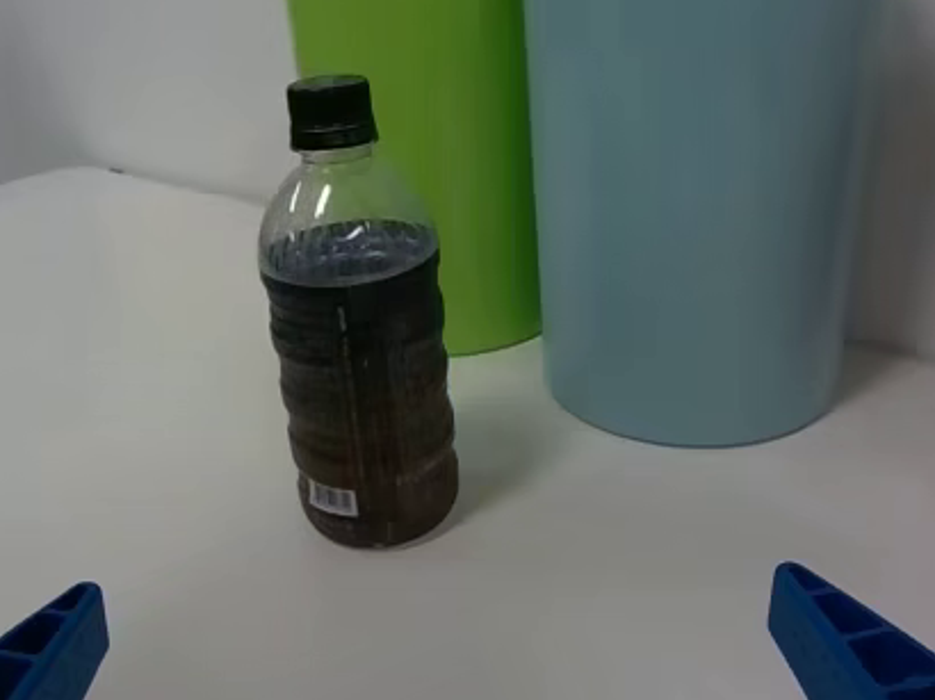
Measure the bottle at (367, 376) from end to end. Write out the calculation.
True size: about 18.4 cm
Endpoints: (318, 79), (396, 547)
Size in the image = sqrt((396 - 318)^2 + (547 - 79)^2) = 474 px
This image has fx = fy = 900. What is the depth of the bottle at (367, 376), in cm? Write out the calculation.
Depth = focal length * true size / size in the image = 900 * 18.4 / 474 = 34.9 cm
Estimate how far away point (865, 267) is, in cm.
47.2
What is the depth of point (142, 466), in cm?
44.1
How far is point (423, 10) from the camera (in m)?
0.421
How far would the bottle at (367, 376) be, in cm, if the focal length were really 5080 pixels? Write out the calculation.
Depth = focal length * true size / size in the image = 5080 * 18.4 / 474 = 197.2 cm
